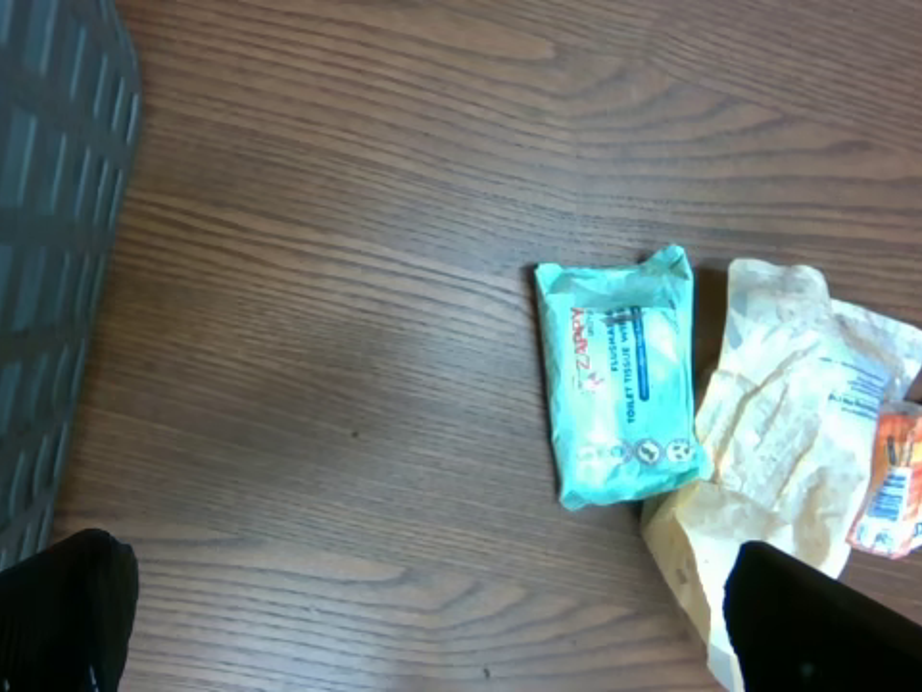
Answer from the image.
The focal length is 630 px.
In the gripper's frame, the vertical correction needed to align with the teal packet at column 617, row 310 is 5 cm down.
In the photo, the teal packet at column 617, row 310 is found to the right of the gripper.
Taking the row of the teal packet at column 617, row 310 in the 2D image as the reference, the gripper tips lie below it.
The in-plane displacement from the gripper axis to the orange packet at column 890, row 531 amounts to 23 cm right and 15 cm down.
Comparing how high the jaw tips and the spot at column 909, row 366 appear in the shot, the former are lower.
